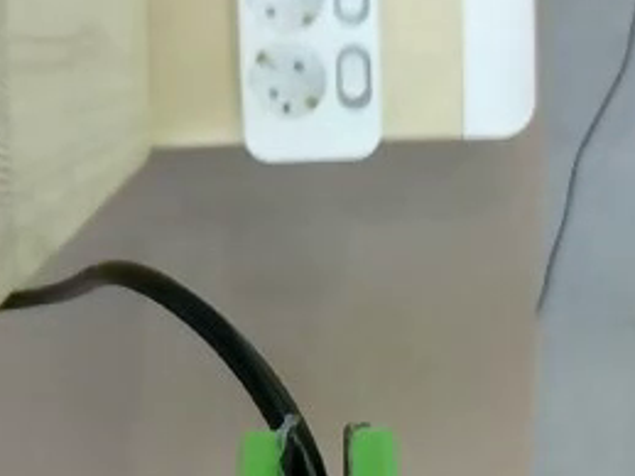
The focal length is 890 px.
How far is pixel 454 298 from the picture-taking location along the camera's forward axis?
0.551m

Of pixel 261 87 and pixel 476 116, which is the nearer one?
pixel 261 87

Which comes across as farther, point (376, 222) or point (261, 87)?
point (376, 222)

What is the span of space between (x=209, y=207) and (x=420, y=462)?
217 mm

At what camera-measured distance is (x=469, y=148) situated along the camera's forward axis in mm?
532

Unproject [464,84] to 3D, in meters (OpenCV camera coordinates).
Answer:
(0.079, -0.083, 0.472)

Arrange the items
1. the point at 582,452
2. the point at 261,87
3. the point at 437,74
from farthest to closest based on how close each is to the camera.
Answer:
the point at 582,452 > the point at 437,74 > the point at 261,87

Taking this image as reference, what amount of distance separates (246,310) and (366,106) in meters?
0.170

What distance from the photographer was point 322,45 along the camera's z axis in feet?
1.393

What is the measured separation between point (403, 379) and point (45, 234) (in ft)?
1.191

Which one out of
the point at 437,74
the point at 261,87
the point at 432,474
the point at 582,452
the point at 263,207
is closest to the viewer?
the point at 261,87

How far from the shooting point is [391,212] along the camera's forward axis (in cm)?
53.7

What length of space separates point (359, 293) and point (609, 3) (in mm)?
1081

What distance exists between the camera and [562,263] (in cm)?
151.1

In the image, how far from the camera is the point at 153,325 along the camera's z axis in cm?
54.2

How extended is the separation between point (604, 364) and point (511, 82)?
1198 millimetres

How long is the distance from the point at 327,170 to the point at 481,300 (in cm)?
12.7

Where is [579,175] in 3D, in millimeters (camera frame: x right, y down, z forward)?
(449, -107, 1480)

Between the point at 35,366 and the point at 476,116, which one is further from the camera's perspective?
the point at 35,366

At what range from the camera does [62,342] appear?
53.9 centimetres

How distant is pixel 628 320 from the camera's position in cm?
153.6

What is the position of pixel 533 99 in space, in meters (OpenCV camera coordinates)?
(0.118, -0.076, 0.473)

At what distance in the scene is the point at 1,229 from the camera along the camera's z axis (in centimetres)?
19.1
